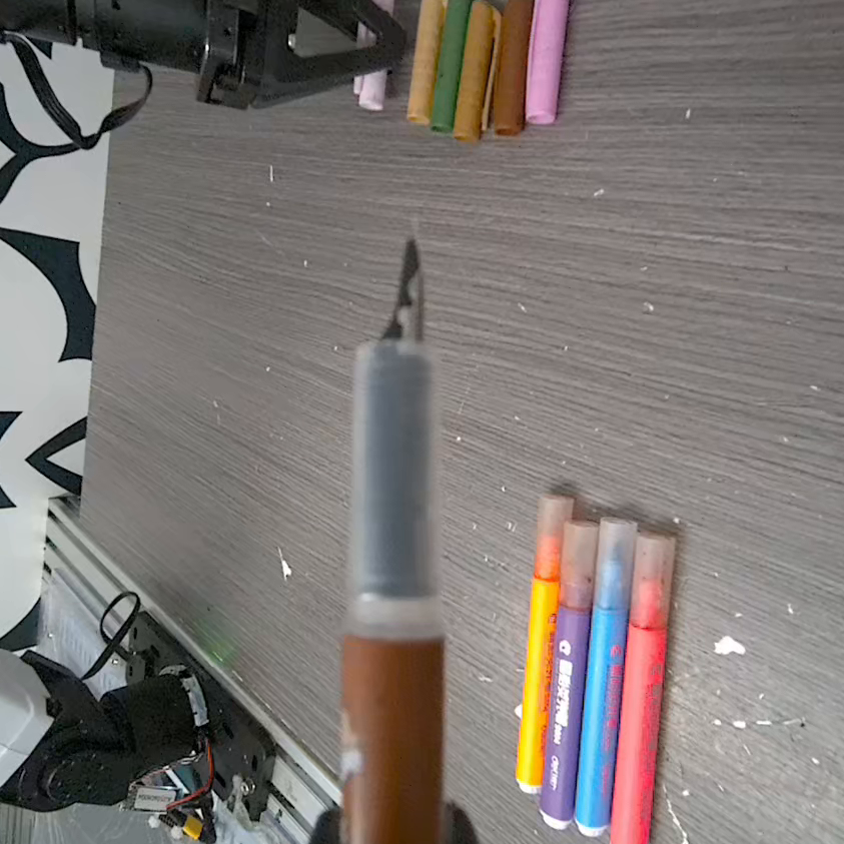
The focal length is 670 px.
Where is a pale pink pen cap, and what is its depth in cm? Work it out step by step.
Position in the image: (583, 532)
Edge pixels: (575, 609), (582, 521)
Span in the image = √((582 − 575)² + (609 − 521)²) = 88 px
Physical span ≈ 3.7 cm
Distance = focal length × physical span ÷ span in the image = 670 × 3.7 ÷ 88 = 28.2 cm
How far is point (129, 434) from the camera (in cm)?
60.3
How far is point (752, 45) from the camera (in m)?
0.251
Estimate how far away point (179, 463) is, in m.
0.545
